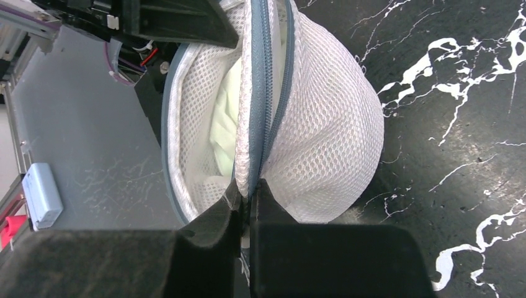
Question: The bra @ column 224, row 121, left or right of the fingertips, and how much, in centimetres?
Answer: Left 1.9 cm

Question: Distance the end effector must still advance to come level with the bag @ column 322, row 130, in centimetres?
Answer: 2.1 cm

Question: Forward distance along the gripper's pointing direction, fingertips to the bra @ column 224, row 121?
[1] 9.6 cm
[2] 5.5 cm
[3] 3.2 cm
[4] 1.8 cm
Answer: 2

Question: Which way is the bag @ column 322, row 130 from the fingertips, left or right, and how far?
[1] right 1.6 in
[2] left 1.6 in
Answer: 1

